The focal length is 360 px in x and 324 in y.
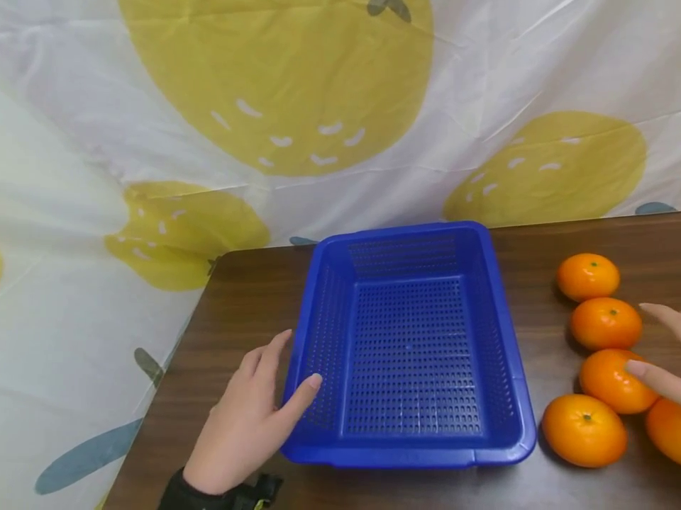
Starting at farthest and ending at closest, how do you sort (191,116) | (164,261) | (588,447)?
1. (164,261)
2. (191,116)
3. (588,447)

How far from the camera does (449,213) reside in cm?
61.7

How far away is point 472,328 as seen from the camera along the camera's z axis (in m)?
0.516

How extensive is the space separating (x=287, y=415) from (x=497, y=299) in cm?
28.1

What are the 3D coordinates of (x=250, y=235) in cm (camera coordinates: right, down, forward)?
(-17.2, -4.3, 72.9)

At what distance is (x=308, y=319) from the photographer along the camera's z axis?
494 millimetres

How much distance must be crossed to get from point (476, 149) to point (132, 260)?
556 mm

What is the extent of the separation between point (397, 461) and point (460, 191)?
41.4 centimetres

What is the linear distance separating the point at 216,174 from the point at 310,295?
24.8 centimetres

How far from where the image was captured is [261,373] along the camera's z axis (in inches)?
14.88

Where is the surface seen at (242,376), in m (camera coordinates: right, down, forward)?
(-0.098, 0.137, 0.383)

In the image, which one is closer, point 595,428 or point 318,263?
point 595,428

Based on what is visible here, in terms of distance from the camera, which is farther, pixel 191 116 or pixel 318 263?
pixel 318 263

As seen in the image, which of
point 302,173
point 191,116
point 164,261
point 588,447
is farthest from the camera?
point 164,261

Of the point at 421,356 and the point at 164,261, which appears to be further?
the point at 164,261

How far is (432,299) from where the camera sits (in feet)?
1.885

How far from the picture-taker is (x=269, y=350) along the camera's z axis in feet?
1.302

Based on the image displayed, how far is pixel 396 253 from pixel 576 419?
33.5cm

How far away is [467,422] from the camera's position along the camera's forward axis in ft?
1.439

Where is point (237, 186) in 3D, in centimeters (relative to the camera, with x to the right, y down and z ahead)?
(-15.9, -11.9, 59.0)

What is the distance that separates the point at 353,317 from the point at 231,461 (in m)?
0.305

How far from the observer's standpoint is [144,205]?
0.598m

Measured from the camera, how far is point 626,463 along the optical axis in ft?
1.199
